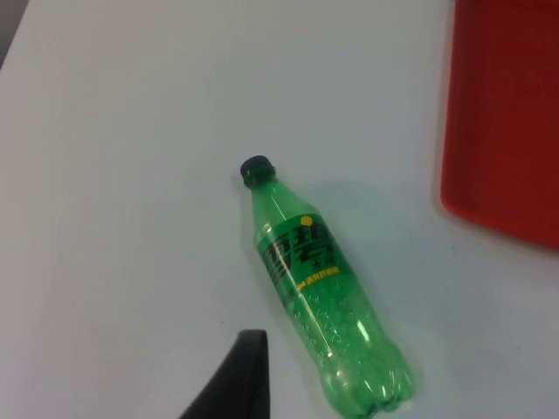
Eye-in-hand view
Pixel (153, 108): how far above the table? About 0.0 centimeters.
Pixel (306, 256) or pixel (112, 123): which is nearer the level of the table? Pixel (112, 123).
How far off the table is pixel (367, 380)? About 4.4 centimeters.
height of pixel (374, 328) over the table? About 4.0 centimeters.
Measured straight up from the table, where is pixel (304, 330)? About 3.6 centimeters.
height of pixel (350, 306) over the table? About 5.0 centimeters.
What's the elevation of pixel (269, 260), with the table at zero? About 3.7 centimeters.
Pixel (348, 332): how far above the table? About 4.8 centimeters.
